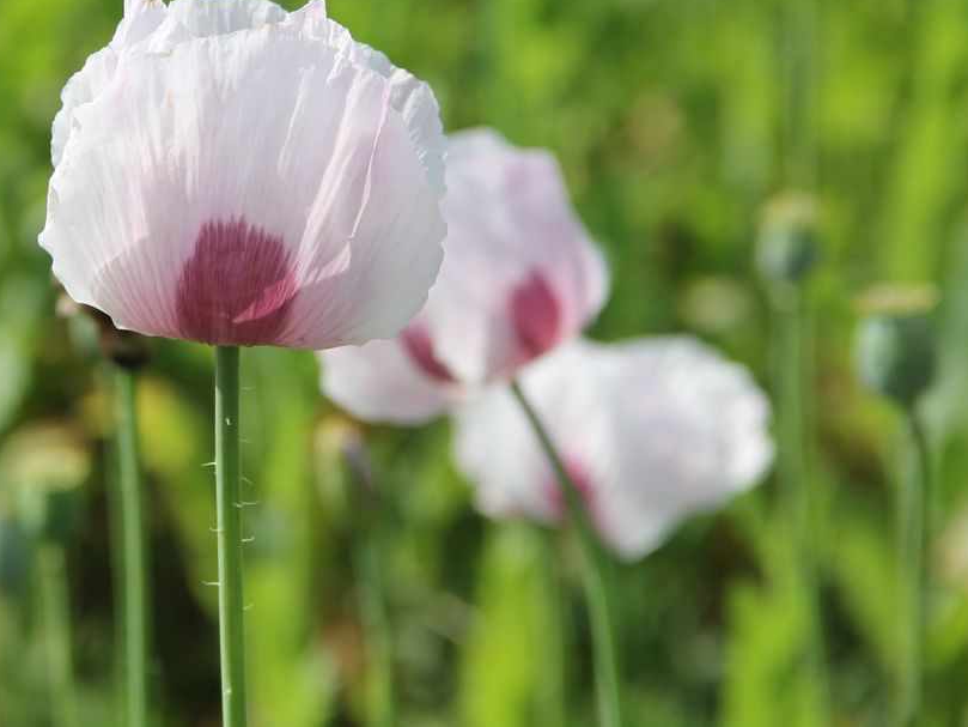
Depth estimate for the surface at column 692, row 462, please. Somewhere near 84.7 cm.
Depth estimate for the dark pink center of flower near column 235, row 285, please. Somewhere near 57.7 cm.
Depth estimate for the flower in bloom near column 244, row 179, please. Somewhere near 57.0 cm.
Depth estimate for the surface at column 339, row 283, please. Somewhere near 57.7 cm.
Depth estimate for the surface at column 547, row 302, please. Somewhere near 74.5 cm.
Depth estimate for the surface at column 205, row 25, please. Somewhere near 56.8 cm.
